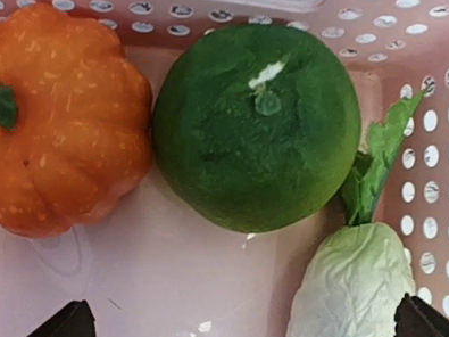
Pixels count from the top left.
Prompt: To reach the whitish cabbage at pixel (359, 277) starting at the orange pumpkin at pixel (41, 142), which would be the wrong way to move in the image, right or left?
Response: left

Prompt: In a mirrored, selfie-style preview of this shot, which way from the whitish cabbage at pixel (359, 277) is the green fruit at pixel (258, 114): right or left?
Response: right

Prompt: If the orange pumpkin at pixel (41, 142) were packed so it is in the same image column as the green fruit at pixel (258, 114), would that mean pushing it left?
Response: no

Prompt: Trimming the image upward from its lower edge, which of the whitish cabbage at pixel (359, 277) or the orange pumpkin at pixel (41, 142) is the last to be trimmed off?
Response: the orange pumpkin

